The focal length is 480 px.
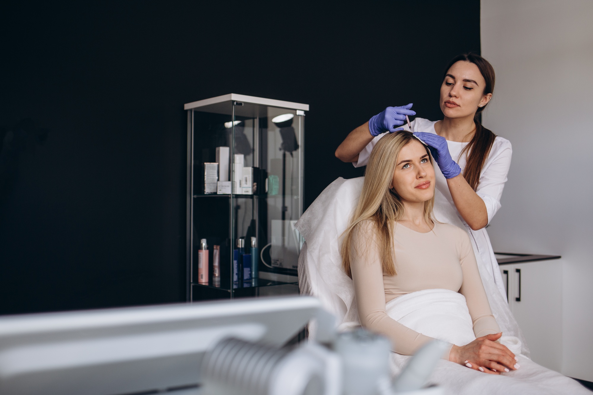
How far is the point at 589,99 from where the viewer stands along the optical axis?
338 cm

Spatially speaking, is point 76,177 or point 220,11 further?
point 220,11

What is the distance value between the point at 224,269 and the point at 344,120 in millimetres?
1436

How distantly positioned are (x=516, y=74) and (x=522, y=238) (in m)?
1.28

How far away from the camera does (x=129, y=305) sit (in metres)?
2.39

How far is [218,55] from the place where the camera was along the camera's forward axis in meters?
2.74

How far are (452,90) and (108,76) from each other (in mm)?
1607

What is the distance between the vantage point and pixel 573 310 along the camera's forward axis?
11.2 ft

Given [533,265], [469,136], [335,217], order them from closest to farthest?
[335,217] → [469,136] → [533,265]

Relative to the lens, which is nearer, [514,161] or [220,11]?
[220,11]

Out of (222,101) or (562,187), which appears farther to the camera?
(562,187)

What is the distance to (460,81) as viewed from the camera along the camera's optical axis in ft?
6.83

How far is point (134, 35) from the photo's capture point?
2432 millimetres

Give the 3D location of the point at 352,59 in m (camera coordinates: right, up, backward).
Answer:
(0.39, 0.98, -3.42)

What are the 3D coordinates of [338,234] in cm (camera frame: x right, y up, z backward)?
(15, -14, -179)

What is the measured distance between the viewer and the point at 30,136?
2.12 m

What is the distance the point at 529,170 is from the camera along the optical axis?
3666 mm

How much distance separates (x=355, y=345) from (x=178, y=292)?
2.17m

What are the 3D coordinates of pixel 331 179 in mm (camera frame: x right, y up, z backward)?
(239, 124, -3271)

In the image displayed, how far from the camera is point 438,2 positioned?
396cm

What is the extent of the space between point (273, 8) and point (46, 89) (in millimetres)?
1460

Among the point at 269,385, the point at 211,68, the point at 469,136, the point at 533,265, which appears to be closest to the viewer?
the point at 269,385

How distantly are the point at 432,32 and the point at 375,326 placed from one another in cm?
307
